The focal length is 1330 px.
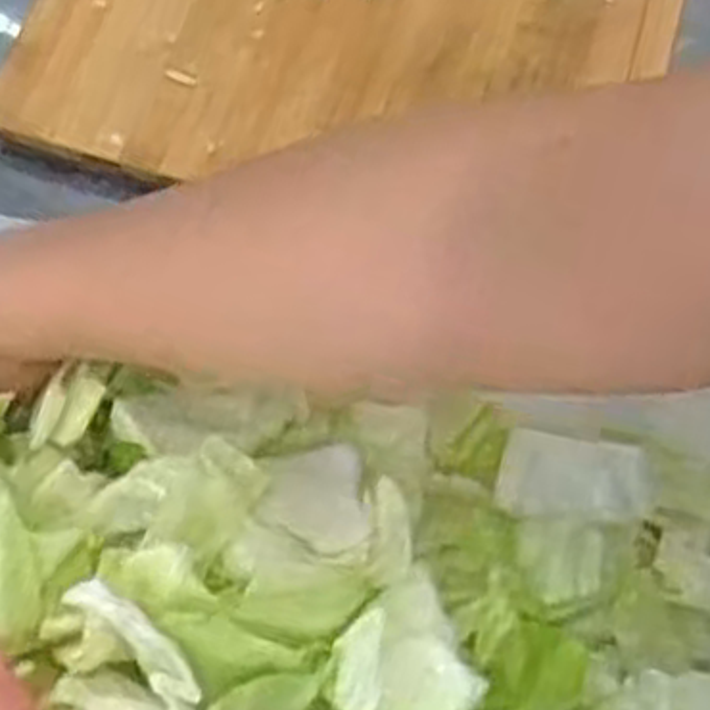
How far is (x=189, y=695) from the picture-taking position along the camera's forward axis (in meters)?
0.416

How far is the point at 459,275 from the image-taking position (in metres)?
0.356

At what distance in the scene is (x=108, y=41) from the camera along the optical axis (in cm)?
66.3

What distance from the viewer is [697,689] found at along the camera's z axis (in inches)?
17.32

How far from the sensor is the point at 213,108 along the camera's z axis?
25.52 inches

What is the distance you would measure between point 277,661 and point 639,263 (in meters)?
0.175

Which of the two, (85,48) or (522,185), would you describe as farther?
(85,48)

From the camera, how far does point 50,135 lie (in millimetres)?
640

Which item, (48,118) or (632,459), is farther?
(48,118)

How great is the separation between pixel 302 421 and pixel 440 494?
0.057 metres

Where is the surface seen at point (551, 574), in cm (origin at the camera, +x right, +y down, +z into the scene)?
(6.7, 7.4, 46.2)

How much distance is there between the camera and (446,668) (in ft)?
1.352

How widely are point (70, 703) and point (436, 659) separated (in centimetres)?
11.2

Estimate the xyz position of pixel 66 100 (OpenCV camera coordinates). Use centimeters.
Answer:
(-14.2, -12.5, 64.6)

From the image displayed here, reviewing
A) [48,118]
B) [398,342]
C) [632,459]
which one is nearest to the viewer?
[398,342]

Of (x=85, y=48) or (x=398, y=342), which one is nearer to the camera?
(x=398, y=342)

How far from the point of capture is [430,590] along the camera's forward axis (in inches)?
17.03

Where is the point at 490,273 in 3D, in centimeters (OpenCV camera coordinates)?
(3.6, -2.2, 35.2)

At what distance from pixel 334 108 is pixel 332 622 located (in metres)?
0.300

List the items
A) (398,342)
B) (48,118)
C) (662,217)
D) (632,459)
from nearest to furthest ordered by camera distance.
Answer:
(662,217), (398,342), (632,459), (48,118)

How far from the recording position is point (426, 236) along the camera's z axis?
1.184ft

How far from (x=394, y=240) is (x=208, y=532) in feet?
0.412

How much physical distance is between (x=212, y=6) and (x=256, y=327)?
1.049 feet
